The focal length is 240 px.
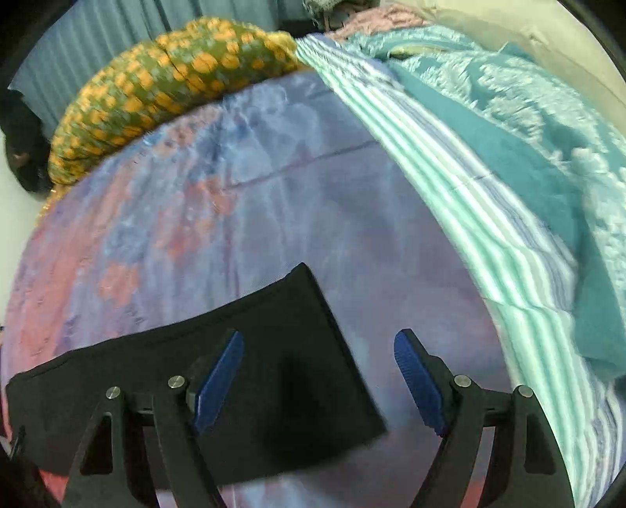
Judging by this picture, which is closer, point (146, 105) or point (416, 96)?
point (416, 96)

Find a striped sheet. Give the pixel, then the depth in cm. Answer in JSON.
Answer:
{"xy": [450, 188], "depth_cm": 19.2}

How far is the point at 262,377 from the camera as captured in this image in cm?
14.4

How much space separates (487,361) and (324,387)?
11.0 cm

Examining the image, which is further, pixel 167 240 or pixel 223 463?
pixel 167 240

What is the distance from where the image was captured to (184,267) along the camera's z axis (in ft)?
0.677

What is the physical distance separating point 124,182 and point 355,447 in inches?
20.54

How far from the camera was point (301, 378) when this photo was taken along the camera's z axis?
5.61 inches

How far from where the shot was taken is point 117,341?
17.9 centimetres

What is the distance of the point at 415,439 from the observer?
0.360ft

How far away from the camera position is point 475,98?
0.648 feet

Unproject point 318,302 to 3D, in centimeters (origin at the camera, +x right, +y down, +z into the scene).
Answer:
(0.2, 2.4, 16.7)

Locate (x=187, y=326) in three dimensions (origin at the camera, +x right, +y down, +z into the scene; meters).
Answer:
(-0.107, 0.048, 0.177)

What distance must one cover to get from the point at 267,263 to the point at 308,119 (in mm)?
230

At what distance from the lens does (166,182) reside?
0.289 meters

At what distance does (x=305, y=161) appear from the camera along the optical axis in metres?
0.244

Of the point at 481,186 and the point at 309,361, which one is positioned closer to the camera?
the point at 309,361

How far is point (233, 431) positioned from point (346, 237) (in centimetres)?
16.6
